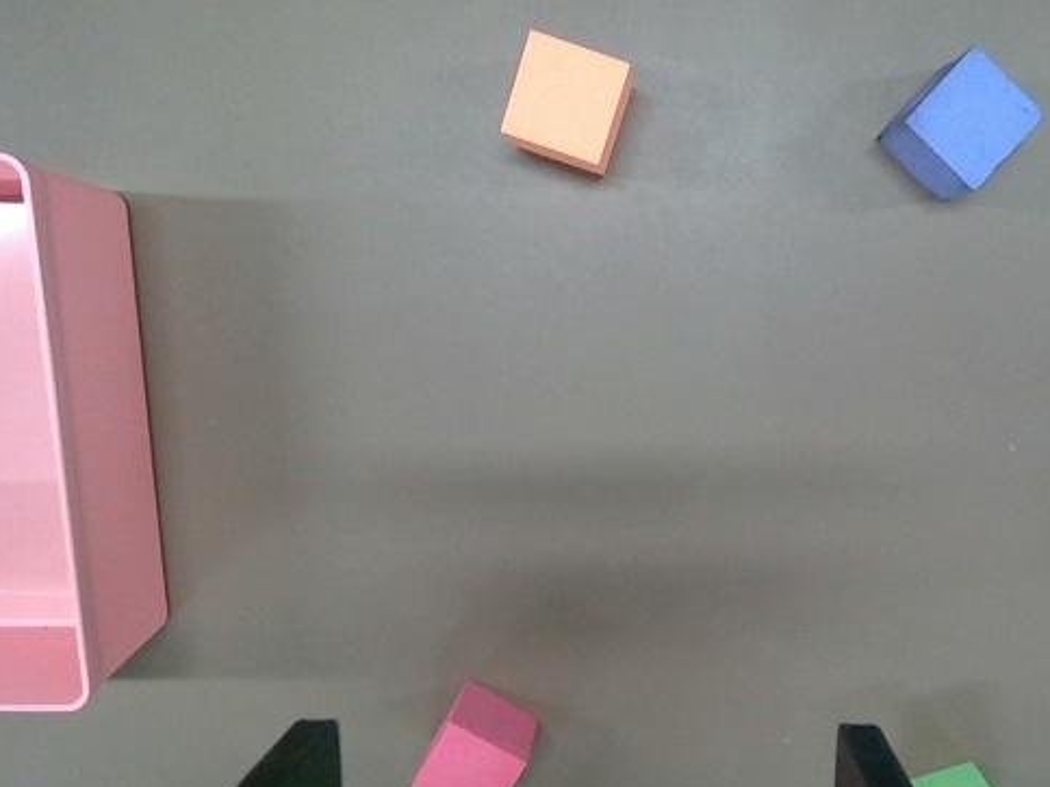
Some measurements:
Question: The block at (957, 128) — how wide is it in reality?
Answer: Approximately 0.077 metres.

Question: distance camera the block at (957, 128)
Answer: The block at (957, 128) sits about 0.485 metres away.

